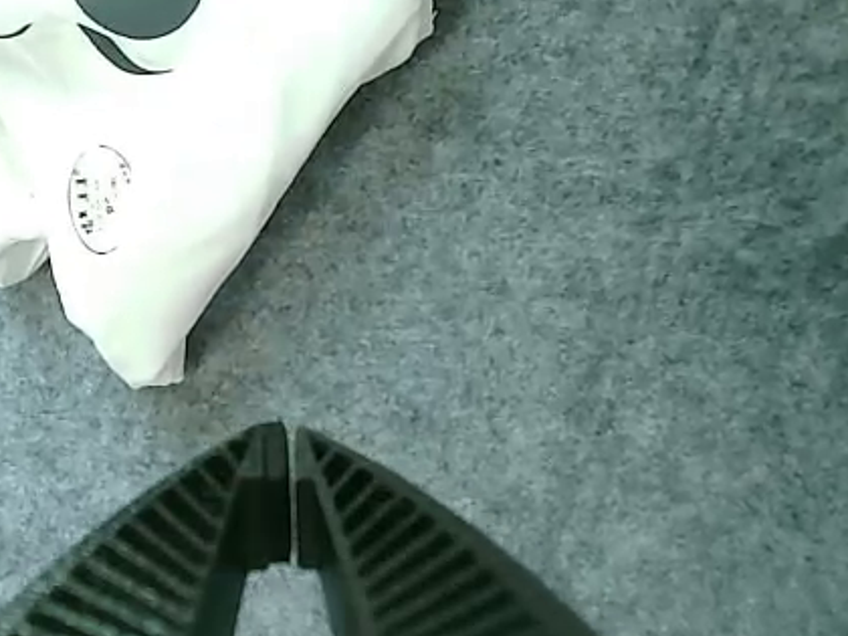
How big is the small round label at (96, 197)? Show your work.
Physical size ≈ 2.5 cm
Endpoints: (88, 247), (105, 146)
Size in pixels = √((105 - 88)² + (247 - 146)²) = 102 px
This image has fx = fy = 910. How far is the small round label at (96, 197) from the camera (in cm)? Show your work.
Distance from the camera = focal length × physical size / size in pixels = 910 × 2.5 / 102 = 22.3 cm
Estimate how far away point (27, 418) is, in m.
0.25
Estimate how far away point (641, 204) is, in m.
0.21
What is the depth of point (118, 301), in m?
0.22
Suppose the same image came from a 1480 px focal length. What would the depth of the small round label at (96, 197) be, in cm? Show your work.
Distance from the camera = focal length × physical size / size in pixels = 1480 × 2.5 / 102 = 36.3 cm
